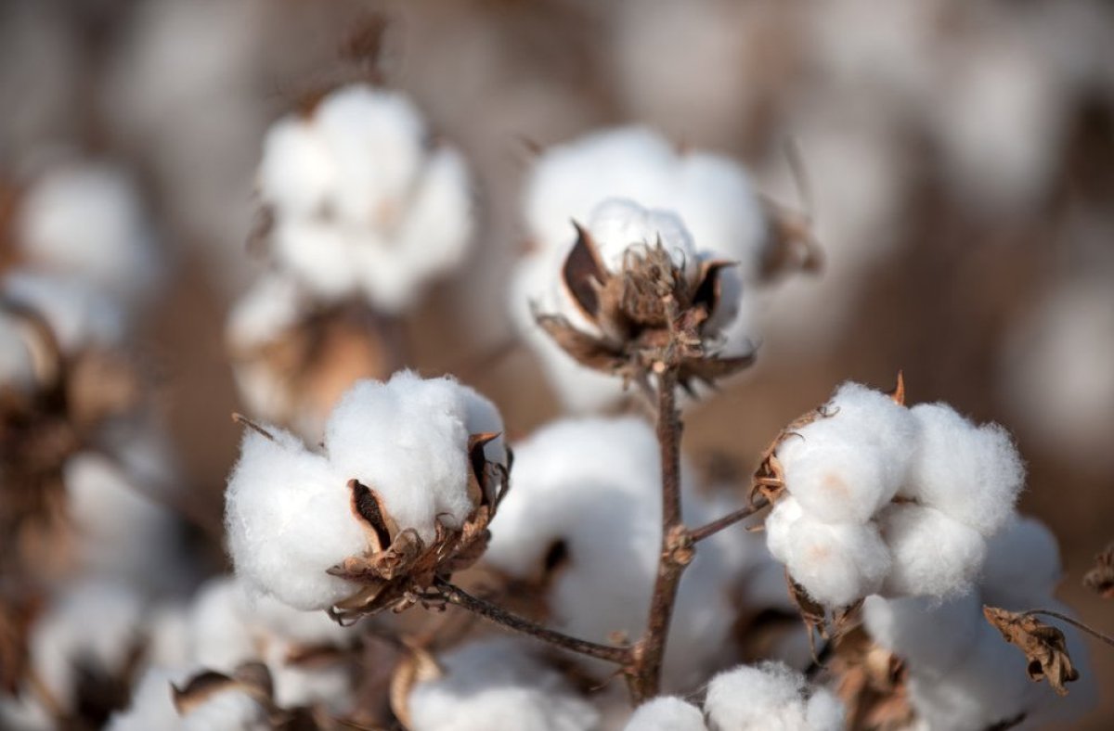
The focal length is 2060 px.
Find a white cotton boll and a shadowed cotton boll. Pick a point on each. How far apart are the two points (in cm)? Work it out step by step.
White cotton boll: at (290, 520), depth ≈ 57.8 cm
Shadowed cotton boll: at (363, 198), depth ≈ 84.6 cm
Difference in the image plane ≈ 11.2 cm
Depth difference = 84.6 - 57.8 = 26.8 cm
Total distance = √(difference in the image plane² + depth difference²) = √(11.2² + 26.8²) = 29.0 cm
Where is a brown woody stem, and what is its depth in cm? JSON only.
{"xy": [672, 545], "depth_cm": 61.6}
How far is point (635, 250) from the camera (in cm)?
64.3
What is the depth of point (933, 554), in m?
0.579
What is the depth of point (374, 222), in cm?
85.8
